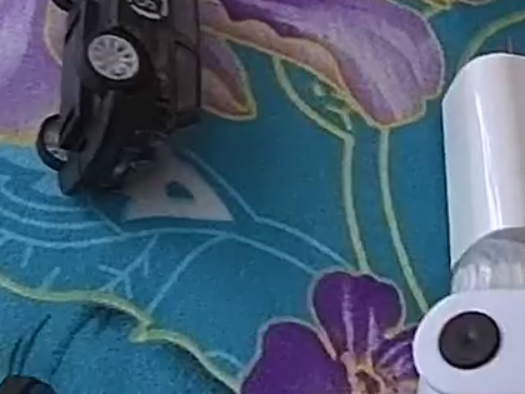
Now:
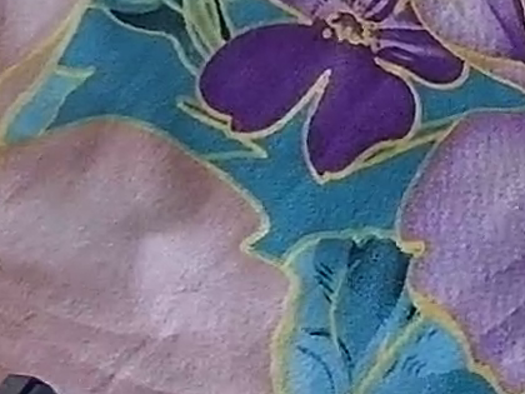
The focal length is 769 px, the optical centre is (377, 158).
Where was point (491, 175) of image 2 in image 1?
out of view
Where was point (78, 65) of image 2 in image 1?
out of view
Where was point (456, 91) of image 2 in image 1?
out of view
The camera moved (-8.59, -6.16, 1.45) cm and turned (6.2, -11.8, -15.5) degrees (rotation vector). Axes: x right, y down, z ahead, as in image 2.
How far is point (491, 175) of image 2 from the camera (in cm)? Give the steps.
Match in image 1: out of view, so can't triangulate
Estimated depth ≈ 18.0 cm
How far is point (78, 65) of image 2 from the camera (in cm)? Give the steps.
Match in image 1: out of view, so can't triangulate
Estimated depth ≈ 17.6 cm
